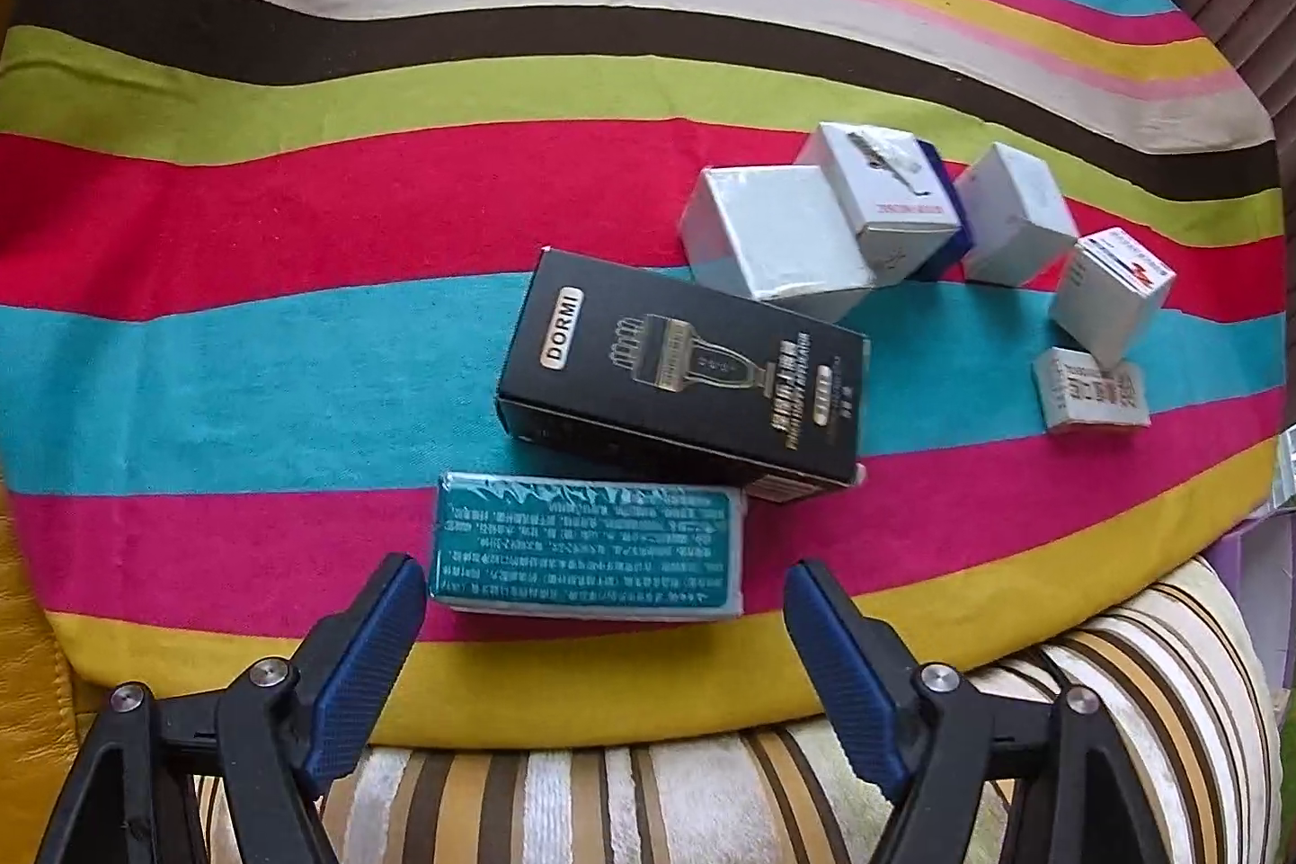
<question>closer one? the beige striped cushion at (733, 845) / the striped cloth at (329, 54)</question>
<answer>The beige striped cushion is closer.</answer>
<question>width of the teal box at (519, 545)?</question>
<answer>About 3.0 centimeters across.</answer>
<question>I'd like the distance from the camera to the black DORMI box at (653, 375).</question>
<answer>Somewhere near 11.7 centimeters.</answer>
